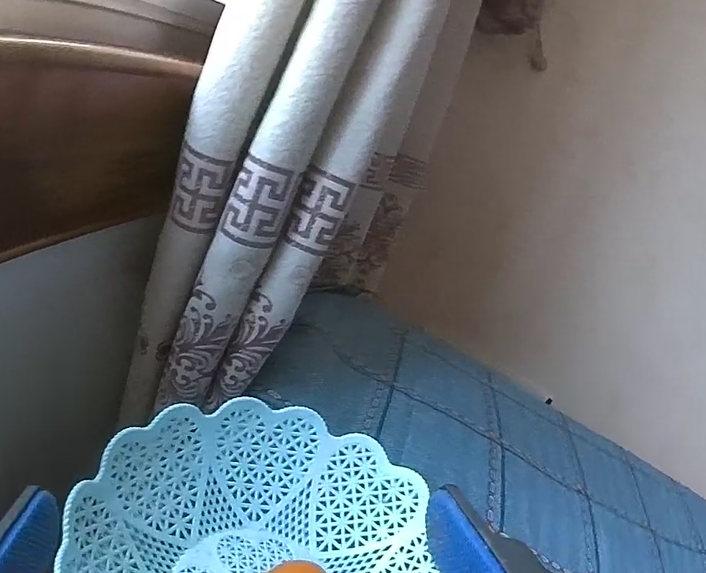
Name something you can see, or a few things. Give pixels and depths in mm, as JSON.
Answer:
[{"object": "light-blue lattice basket", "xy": [163, 496], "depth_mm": 226}]

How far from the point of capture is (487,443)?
1.451 feet

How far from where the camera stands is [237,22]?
0.785 ft

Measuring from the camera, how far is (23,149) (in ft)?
0.609

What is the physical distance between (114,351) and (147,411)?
0.052m

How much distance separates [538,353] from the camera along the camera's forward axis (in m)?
1.213

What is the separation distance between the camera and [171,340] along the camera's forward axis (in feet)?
1.022

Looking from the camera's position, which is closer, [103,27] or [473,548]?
[473,548]

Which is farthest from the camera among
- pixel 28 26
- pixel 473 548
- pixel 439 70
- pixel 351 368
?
pixel 439 70

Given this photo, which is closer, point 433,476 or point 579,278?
point 433,476

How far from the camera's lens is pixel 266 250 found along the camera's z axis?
28.3cm

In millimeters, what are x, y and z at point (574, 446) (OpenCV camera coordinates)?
(285, 182, 538)

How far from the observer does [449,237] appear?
1191 mm

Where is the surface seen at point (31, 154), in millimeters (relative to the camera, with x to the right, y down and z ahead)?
(-149, -71, 193)

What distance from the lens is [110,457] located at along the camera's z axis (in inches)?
7.72

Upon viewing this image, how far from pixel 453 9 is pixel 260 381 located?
620 mm

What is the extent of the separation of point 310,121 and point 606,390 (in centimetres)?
123.4

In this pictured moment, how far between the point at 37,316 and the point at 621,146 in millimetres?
1229
